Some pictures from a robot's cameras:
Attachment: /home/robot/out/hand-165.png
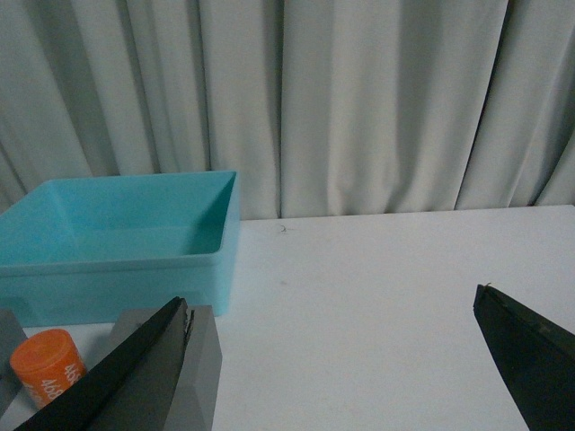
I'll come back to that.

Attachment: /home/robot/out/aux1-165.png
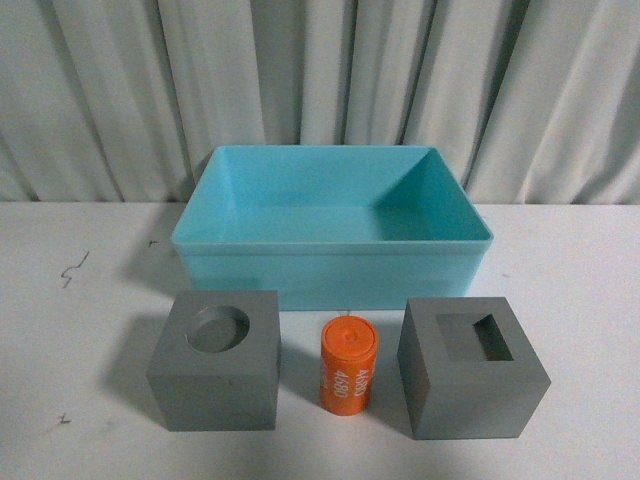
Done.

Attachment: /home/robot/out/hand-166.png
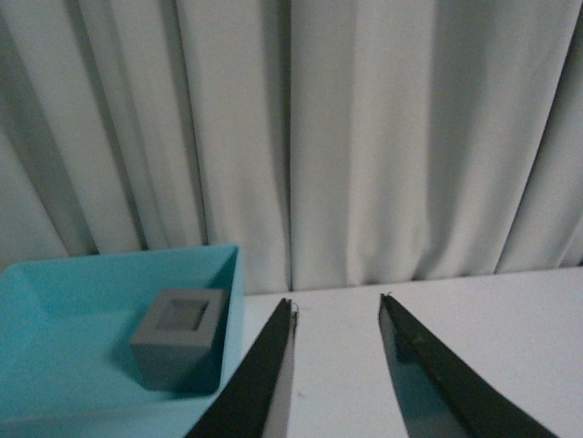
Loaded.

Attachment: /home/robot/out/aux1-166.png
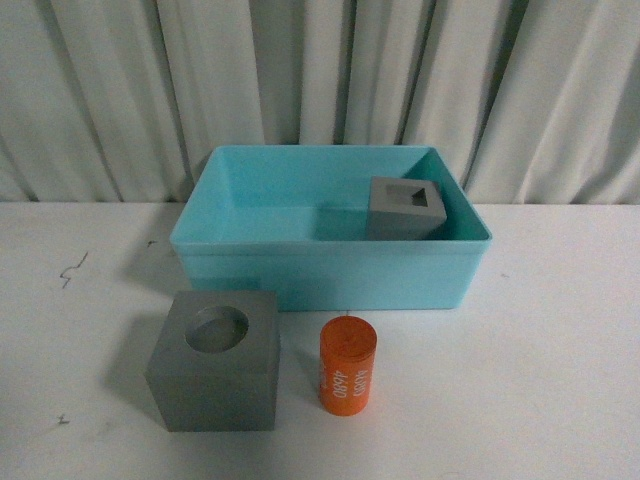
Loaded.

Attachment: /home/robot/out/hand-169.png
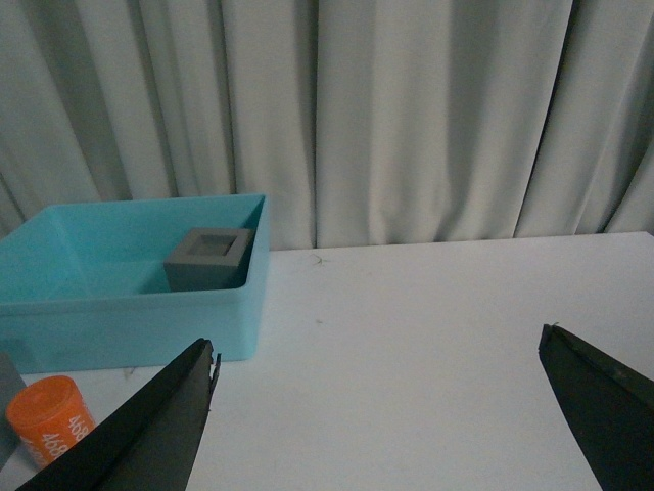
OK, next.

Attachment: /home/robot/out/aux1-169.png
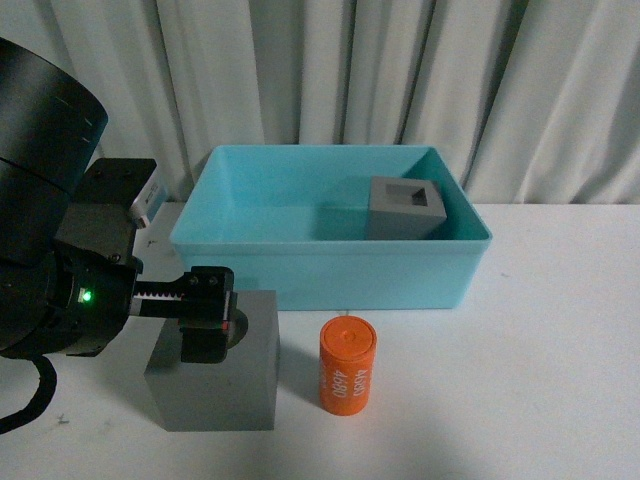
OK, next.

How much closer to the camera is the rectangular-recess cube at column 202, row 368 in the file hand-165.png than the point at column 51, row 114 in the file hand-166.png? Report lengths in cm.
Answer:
8.5 cm
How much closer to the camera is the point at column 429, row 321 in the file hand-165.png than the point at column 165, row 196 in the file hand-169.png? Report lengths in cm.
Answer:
15.8 cm
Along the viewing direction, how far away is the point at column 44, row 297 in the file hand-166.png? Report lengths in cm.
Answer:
around 51.7 cm
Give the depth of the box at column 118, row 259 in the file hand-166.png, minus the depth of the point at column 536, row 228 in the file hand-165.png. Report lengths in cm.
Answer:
-11.4 cm
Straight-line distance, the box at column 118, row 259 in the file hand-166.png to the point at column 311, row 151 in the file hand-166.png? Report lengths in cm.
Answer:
around 29.9 cm
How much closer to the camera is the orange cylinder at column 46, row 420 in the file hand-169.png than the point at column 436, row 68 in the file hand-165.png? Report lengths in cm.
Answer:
20.8 cm
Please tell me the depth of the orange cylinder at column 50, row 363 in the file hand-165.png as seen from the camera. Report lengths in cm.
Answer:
around 30.4 cm
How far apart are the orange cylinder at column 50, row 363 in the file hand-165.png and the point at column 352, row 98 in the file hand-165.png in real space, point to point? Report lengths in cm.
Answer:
around 48.6 cm
